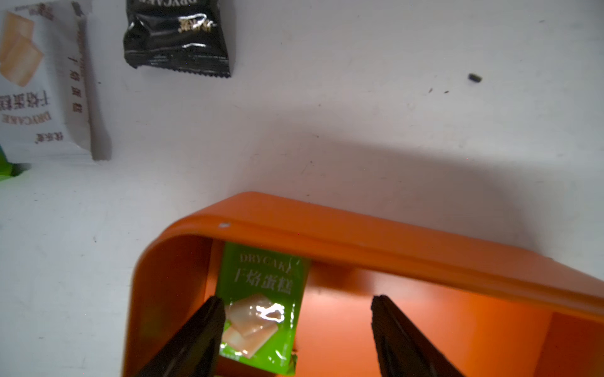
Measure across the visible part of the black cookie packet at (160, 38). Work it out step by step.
Real size ≈ 5.1 cm
Opposite edges: (123, 38), (223, 38)
Apparent size = 223 - 123 = 100 px
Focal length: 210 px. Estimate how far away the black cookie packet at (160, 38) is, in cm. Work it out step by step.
Depth = focal length * real size / apparent size = 210 * 5.1 / 100 = 10.7 cm
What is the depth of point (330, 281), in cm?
11.8
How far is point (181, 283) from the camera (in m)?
0.093
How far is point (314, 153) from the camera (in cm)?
11.3
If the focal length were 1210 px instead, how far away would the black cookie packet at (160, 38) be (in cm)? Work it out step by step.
Depth = focal length * real size / apparent size = 1210 * 5.1 / 100 = 61.7 cm
